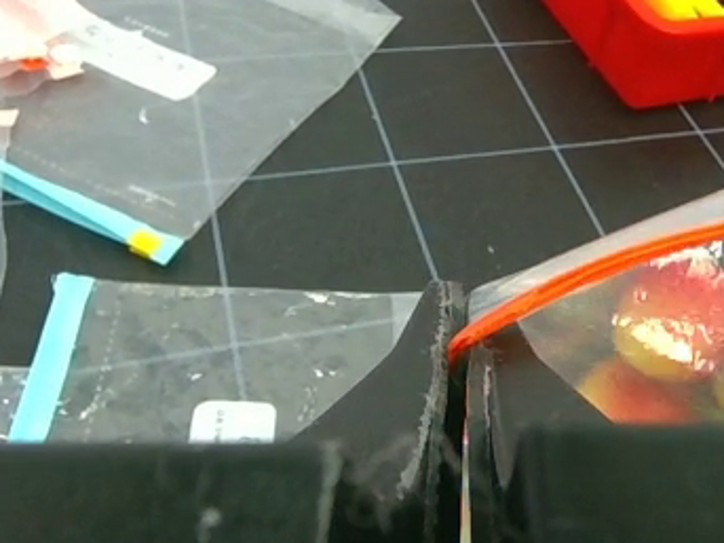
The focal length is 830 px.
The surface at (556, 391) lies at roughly 0.097 meters from the camera.
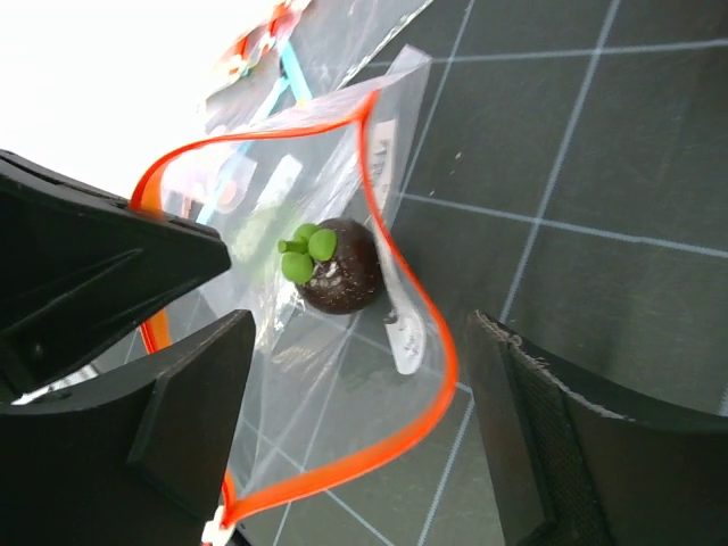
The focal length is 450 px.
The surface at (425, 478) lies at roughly 0.268 meters from the camera.
